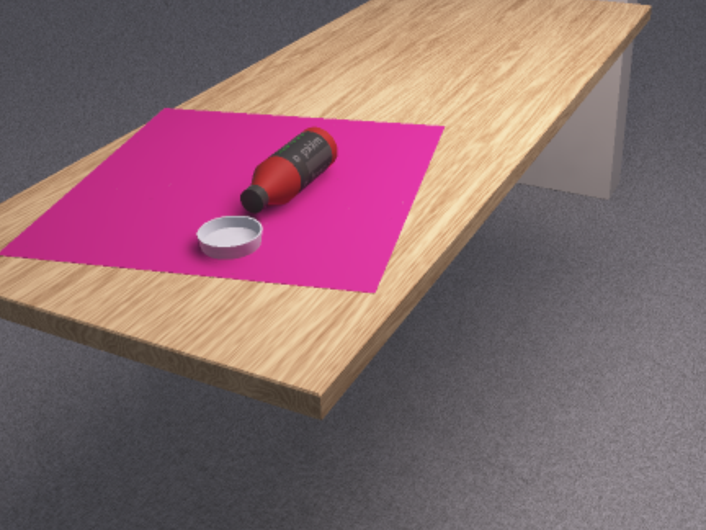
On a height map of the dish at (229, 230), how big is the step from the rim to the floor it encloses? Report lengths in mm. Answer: Approximately 13 mm.
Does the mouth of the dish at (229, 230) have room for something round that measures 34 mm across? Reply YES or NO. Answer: YES.
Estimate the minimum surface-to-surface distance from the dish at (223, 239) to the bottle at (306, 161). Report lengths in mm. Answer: Approximately 16 mm.
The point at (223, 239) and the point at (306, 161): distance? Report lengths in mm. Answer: Approximately 149 mm.
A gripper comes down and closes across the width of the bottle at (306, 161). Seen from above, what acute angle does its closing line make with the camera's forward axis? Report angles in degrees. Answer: Approximately 64 deg.
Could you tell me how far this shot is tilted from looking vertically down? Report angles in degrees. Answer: Approximately 59 deg.
